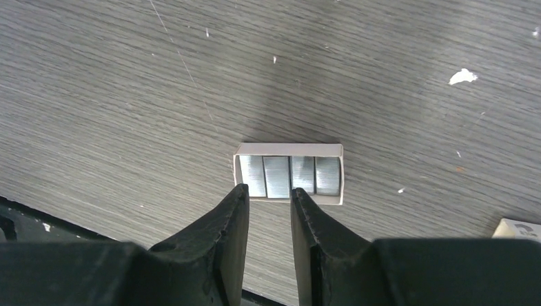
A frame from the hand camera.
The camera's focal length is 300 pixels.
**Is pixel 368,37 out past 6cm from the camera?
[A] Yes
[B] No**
A

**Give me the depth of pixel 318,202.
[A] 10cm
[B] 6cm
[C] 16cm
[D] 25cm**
C

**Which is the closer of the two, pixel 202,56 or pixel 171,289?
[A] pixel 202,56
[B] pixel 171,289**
B

